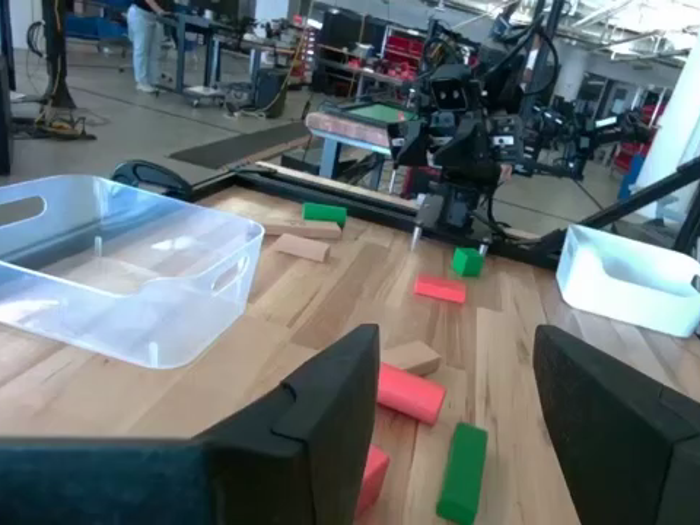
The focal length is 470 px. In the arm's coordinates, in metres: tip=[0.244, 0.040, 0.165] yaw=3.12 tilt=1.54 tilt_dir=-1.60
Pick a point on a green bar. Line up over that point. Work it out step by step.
Green bar: pixel (458, 500)
Where the gripper would land: below the image
Gap right in the image ≈ 0.052 m
Gap up in the image ≈ 0.116 m
Image right, in the arm's axes = (cos(yaw), sin(yaw)) = (cos(3.12), sin(3.12)) = (-1.000, 0.022)
Image up, in the arm's axes = (-sin(yaw), cos(yaw)) = (-0.022, -1.000)
Move = gap right · image right + gap up · image up = 0.052 · (-1.000, 0.022) + 0.116 · (-0.022, -1.000) = (-0.055, -0.115) m
Goal = tip + move = (0.244, 0.040) + (-0.055, -0.115) = (0.189, -0.075) m
Distance to move = √((-0.055)² + (-0.115)²) = 0.127 m
Lined up before the move (within 0.02 m)? 0.127 ≥ 0.02, so no
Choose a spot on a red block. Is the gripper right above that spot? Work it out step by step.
Red block: pixel (410, 394)
Where the gripper would land: below the image
Gap right in the image ≈ 0.018 m
Gap up in the image ≈ 0.198 m
Image right, in the arm's axes = (cos(yaw), sin(yaw)) = (cos(3.12), sin(3.12)) = (-1.000, 0.022)
Image up, in the arm's axes = (-sin(yaw), cos(yaw)) = (-0.022, -1.000)
Move = gap right · image right + gap up · image up = 0.018 · (-1.000, 0.022) + 0.198 · (-0.022, -1.000) = (-0.022, -0.198) m
Goal = tip + move = (0.244, 0.040) + (-0.022, -0.198) = (0.222, -0.158) m
Distance to move = √((-0.022)² + (-0.198)²) = 0.199 m
Lined up (within 0.02 m)? 0.199 ≥ 0.02, so no
